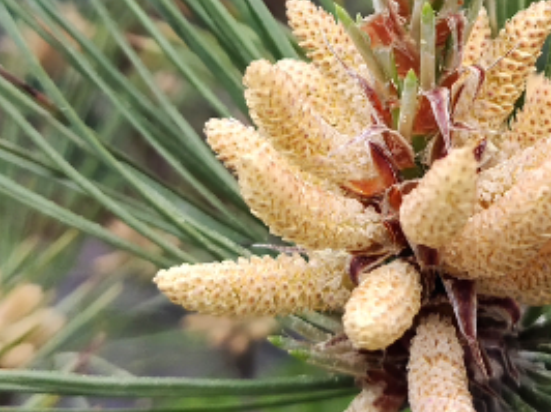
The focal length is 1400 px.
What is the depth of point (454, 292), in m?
0.167
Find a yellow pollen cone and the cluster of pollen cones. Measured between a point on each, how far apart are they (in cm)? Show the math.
Yellow pollen cone: at (259, 284), depth ≈ 16.0 cm
Cluster of pollen cones: at (421, 127), depth ≈ 16.9 cm
Difference in the image plane ≈ 2.5 cm
Depth difference = 16.9 − 16.0 = 0.9 cm
Distance = √(difference in the image plane² + depth difference²) = √(2.5² + 0.9²) = 2.7 cm
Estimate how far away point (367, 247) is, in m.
0.170
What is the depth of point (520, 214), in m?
0.150
